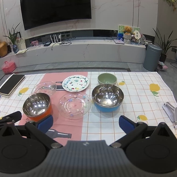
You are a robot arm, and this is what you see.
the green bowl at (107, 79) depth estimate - 549 mm
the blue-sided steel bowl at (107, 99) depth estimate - 432 mm
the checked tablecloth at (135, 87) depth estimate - 535 mm
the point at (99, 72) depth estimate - 656 mm
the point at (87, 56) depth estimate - 1620 mm
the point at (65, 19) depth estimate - 1343 mm
